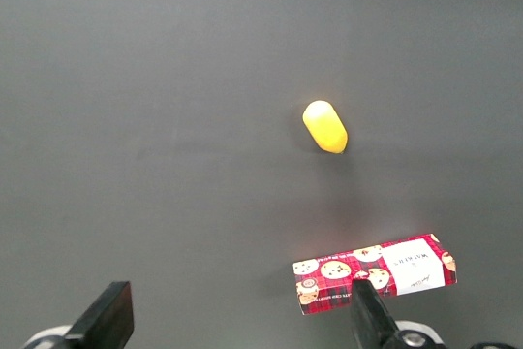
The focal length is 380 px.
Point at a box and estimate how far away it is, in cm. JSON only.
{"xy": [413, 265], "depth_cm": 55.2}
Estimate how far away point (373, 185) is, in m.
0.602
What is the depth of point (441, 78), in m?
0.565
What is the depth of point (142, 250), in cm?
63.0
